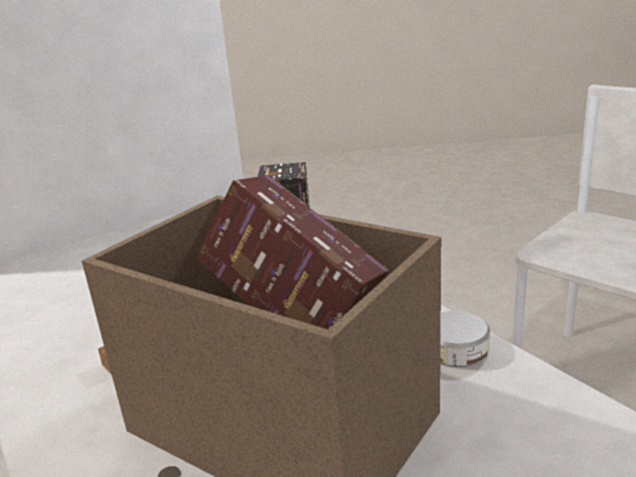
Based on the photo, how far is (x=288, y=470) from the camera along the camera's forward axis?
0.55 metres

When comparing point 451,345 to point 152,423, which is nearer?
point 152,423

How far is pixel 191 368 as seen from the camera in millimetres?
577

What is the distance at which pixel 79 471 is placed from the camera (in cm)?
65.3

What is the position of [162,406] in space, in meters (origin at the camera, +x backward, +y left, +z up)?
(-0.636, 0.162, -0.175)

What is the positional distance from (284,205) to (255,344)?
155 millimetres

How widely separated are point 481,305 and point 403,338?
72.32 inches

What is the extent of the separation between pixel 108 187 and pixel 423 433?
2.776 feet

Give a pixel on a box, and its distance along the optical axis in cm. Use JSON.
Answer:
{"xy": [286, 255], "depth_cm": 57.9}

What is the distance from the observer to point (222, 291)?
31.03 inches

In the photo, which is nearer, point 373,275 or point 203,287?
point 373,275

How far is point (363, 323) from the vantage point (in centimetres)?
49.2

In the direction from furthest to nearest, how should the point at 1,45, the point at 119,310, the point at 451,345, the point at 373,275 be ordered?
the point at 1,45
the point at 451,345
the point at 119,310
the point at 373,275

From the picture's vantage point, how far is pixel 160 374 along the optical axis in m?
0.61

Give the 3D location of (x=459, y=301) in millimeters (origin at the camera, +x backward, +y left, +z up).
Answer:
(-2353, -548, -244)

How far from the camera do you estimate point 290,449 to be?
1.762ft

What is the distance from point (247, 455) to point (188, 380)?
0.300 feet

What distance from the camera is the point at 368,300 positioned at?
1.640 feet

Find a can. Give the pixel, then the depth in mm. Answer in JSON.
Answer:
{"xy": [463, 339], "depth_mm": 758}
